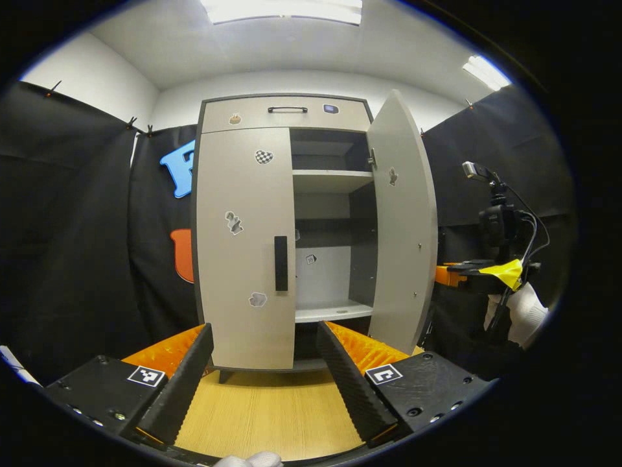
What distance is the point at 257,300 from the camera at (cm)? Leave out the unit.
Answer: 23.9
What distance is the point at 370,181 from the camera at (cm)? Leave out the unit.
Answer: 30.2
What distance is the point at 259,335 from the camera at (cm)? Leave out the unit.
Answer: 24.1
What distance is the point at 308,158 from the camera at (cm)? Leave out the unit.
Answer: 37.3
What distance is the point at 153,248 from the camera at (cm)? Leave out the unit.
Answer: 39.6
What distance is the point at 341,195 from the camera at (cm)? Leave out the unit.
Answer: 40.9
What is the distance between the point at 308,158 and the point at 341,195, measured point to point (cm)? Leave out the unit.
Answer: 10.6
